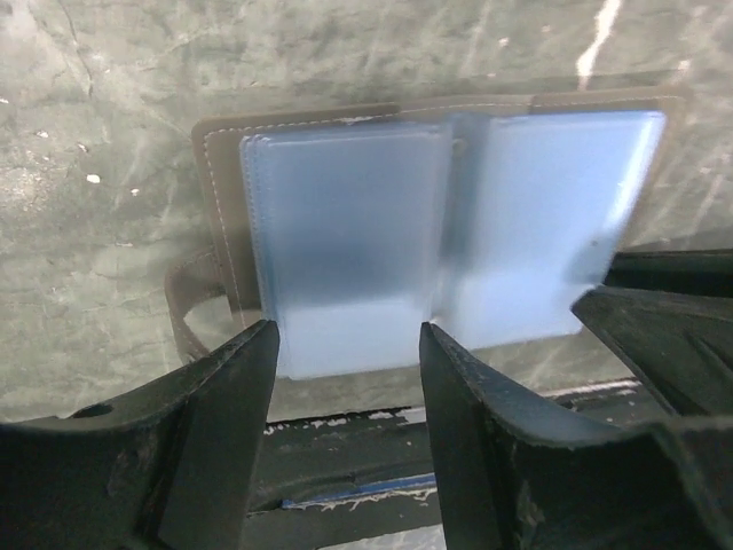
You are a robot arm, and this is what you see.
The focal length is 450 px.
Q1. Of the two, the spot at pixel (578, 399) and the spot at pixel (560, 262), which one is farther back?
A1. The spot at pixel (578, 399)

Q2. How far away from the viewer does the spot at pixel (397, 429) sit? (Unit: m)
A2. 0.227m

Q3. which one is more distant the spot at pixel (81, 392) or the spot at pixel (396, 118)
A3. The spot at pixel (81, 392)

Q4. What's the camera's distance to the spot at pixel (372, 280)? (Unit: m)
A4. 0.144m

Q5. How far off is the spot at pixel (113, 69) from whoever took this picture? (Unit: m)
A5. 0.113m

